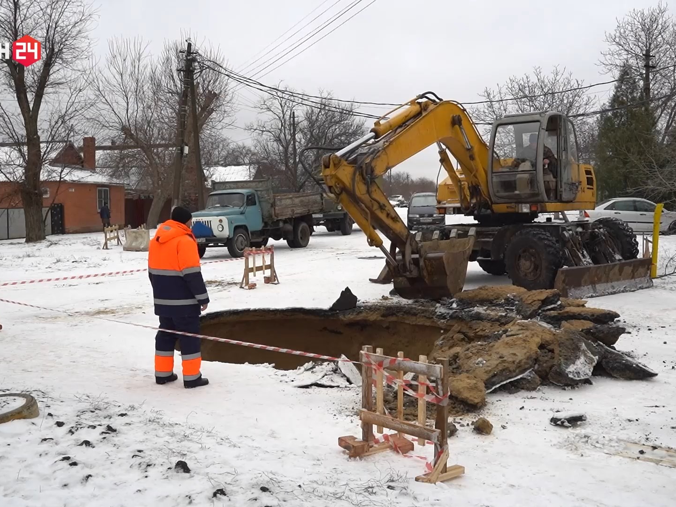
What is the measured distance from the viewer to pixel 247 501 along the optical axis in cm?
394

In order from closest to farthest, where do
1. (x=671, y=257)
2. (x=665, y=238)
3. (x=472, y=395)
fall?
1. (x=472, y=395)
2. (x=671, y=257)
3. (x=665, y=238)

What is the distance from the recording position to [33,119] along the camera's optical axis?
2709 cm

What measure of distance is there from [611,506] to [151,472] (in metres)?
2.94

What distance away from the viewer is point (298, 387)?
22.8 ft

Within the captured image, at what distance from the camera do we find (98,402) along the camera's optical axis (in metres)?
5.84

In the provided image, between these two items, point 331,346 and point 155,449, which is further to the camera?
point 331,346

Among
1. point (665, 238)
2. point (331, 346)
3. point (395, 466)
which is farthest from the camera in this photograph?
point (665, 238)

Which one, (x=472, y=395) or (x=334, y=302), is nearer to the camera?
(x=472, y=395)

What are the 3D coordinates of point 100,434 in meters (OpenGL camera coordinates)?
(-1.78, -1.35, -4.92)

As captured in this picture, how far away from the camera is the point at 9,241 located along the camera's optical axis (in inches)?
1112

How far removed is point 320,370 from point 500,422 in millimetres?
2445

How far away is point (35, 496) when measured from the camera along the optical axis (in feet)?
12.9

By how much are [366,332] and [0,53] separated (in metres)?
23.2

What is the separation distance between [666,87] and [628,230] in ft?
73.0

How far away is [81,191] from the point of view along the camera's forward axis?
3534 centimetres

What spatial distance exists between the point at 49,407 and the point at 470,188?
8.94 m

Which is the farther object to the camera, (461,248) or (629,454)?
(461,248)

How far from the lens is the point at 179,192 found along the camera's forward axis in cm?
2507

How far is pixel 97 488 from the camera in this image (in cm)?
407

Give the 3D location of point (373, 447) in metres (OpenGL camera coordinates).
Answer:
(0.27, -1.45, -4.85)

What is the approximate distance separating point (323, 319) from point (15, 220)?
24.0 metres

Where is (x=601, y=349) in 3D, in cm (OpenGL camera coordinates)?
(290, -106, -706)
